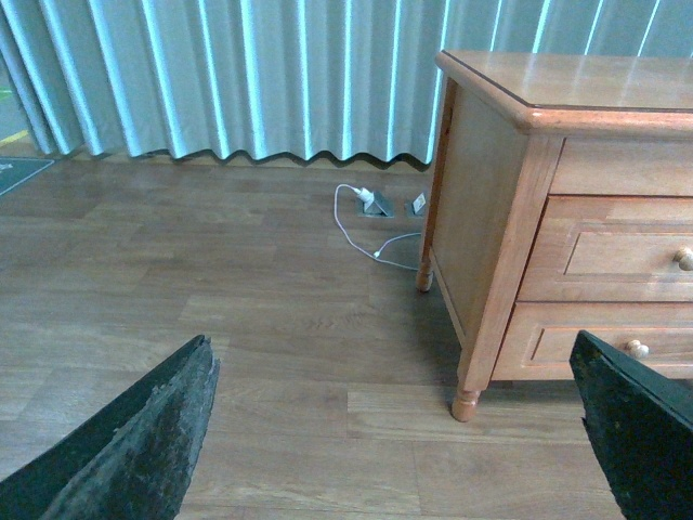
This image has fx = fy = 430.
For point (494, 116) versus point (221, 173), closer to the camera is point (494, 116).
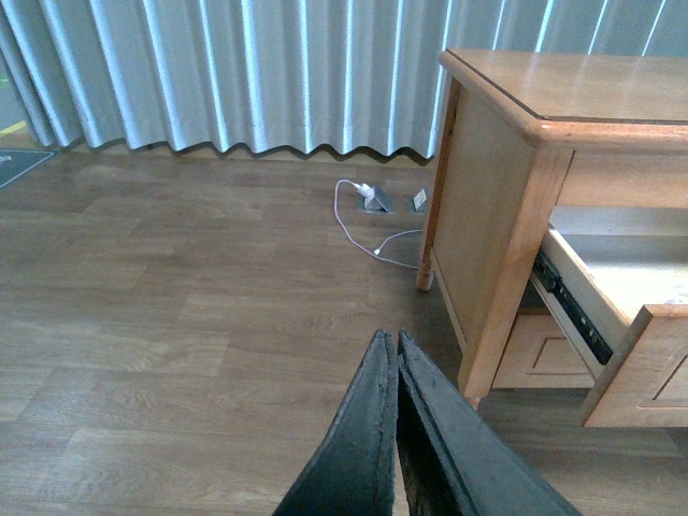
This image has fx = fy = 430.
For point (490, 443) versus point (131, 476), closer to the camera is point (490, 443).
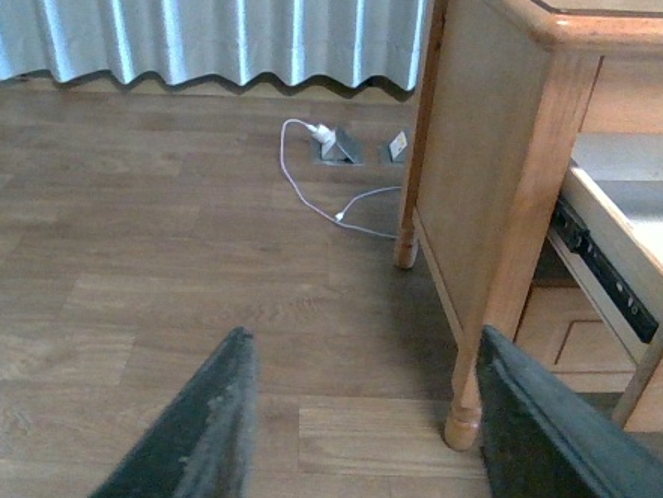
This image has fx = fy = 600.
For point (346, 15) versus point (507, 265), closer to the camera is point (507, 265).
